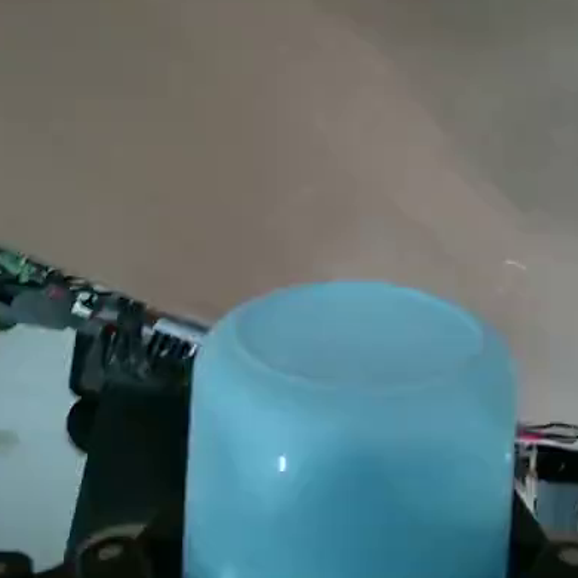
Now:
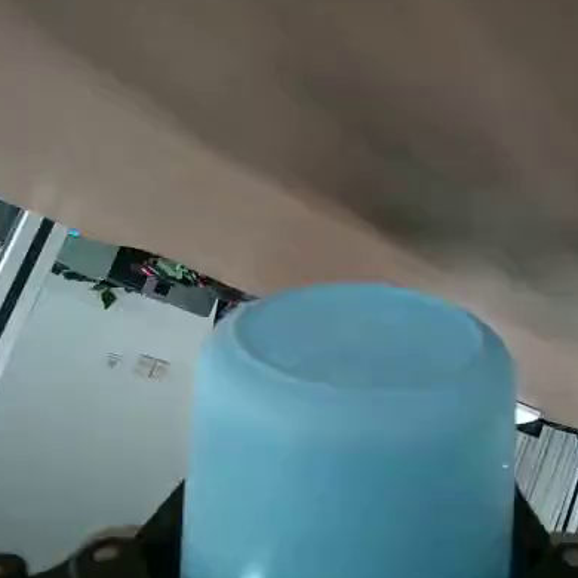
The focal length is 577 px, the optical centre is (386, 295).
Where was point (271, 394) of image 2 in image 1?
moved
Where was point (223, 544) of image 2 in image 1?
moved
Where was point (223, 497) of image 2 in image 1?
moved
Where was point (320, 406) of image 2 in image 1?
moved
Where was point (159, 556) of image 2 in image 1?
on the gripper
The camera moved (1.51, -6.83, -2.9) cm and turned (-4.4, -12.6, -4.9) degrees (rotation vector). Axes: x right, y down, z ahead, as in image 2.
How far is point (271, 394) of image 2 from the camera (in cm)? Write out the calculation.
Match in image 1: it moved, so can't triangulate
Depth by eye ≈ 9.5 cm
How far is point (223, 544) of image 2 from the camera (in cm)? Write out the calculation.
Match in image 1: it moved, so can't triangulate
Depth by eye ≈ 9.8 cm
